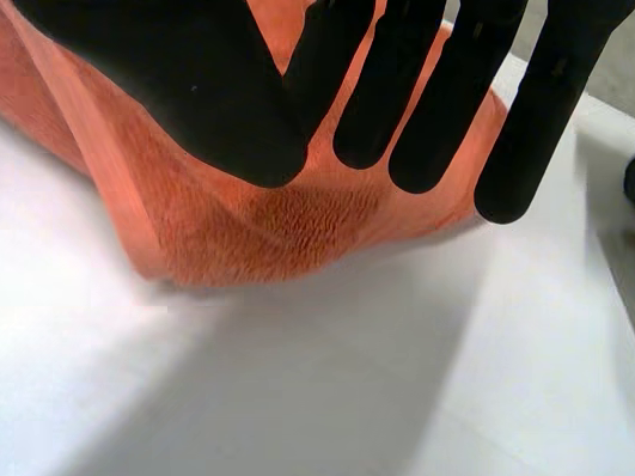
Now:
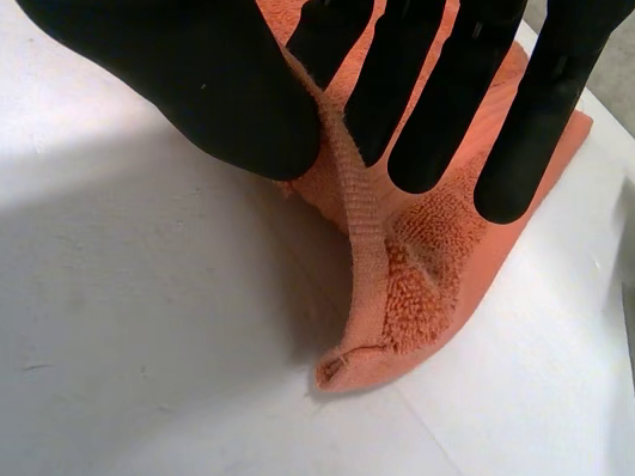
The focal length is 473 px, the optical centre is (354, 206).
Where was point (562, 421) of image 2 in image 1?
[570, 372]
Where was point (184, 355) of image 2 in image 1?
[241, 424]
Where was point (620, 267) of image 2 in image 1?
[591, 217]
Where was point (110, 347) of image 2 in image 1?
[183, 437]
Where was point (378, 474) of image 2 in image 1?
[422, 465]
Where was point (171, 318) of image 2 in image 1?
[221, 399]
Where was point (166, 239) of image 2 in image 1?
[197, 338]
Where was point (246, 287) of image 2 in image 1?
[272, 353]
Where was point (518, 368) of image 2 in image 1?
[519, 340]
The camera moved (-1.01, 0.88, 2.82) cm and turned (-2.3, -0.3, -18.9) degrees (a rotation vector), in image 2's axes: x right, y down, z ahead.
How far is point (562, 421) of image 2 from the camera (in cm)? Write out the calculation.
Same point in image 1: (570, 372)
Lens distortion: small
Without the rotation = (570, 372) rotated by (2.3, 0.3, 18.9) degrees = (508, 412)
Disparity in x = 508 - 562 = -54 px
Pixels from centre = 508 - 354 = 154 px
Depth = (focal length · move right - pixels from centre · move ahead) / disparity = (473 · (-1.01) - 154 · 2.82) / (-54) = (-477.73 - 434.28) / (-54) = -912.01 / (-54) = 16.9 cm
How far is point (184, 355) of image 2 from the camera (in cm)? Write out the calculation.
Same point in image 1: (241, 424)
Lens distortion: small
Without the rotation = (241, 424) rotated by (2.3, 0.3, 18.9) degrees = (185, 355)
Disparity in x = 185 - 184 = 1 px, too small to triangulate
Depth by eye ≈ 10.5 cm
